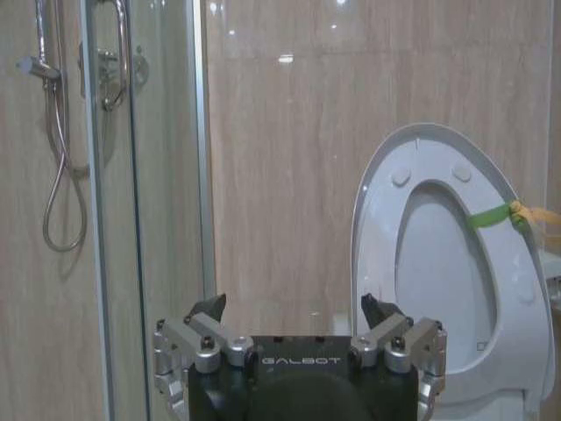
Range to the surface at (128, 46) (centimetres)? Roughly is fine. About 55 centimetres.
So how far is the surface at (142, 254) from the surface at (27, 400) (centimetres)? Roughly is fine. Just about 91 centimetres.
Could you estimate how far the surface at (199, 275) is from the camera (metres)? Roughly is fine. 0.89 metres from the camera.
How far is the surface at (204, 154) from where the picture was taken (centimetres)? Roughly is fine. 89 centimetres.
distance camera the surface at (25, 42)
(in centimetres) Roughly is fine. 97 centimetres from the camera.
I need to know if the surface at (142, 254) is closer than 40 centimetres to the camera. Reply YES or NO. NO.
